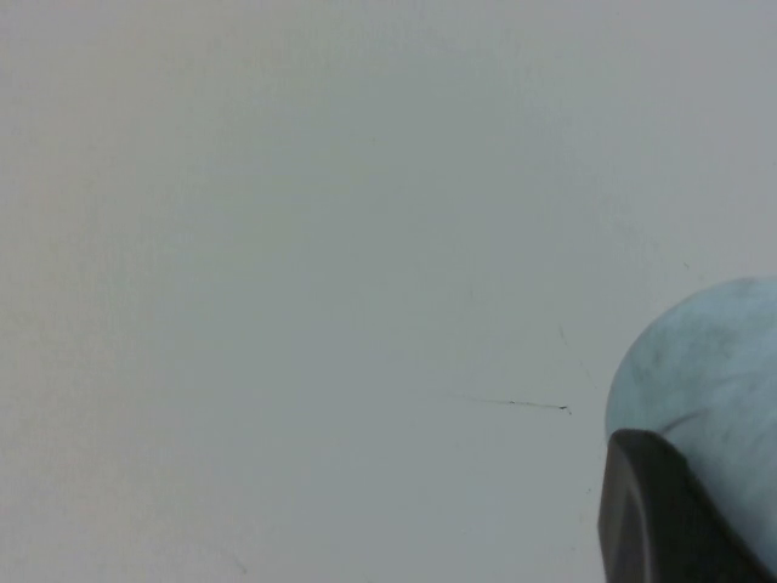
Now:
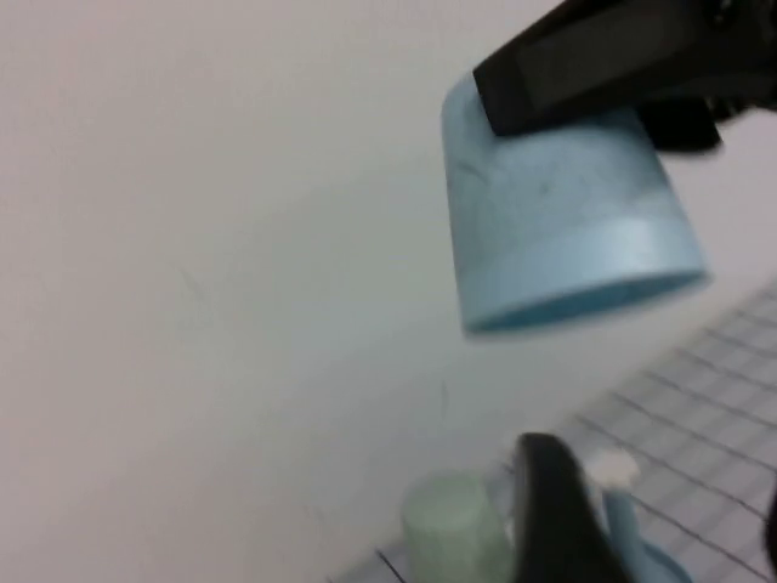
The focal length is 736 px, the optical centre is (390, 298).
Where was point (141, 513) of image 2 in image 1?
out of view
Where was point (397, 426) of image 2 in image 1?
out of view
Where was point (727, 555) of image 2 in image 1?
out of view
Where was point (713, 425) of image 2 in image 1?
out of view
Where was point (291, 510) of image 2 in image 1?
out of view
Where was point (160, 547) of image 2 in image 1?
out of view
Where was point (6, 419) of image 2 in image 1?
out of view
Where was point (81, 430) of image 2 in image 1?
out of view
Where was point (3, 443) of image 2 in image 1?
out of view
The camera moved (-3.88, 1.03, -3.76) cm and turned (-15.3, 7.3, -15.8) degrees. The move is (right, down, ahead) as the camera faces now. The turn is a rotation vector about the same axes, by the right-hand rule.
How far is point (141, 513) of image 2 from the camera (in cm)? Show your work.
Match in image 1: out of view, so can't triangulate
Depth: about 54.2 cm
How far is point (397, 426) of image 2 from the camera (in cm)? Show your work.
Match in image 1: out of view, so can't triangulate
Depth: about 62.6 cm
